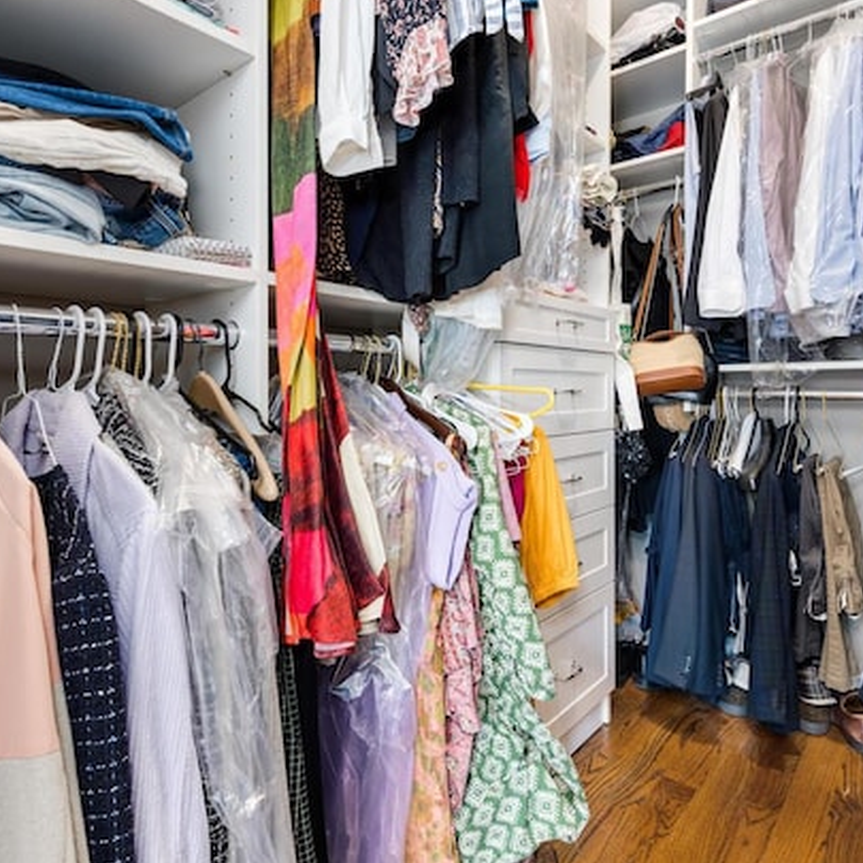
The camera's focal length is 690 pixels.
- the leather purse at pixel 665,346 width, estimated: 0.19m
- the leather purse at pixel 665,346 longest visible dimension: 0.52m
- measured distance the beige garment at pixel 840,576 to the leather purse at pixel 665,346: 0.77m
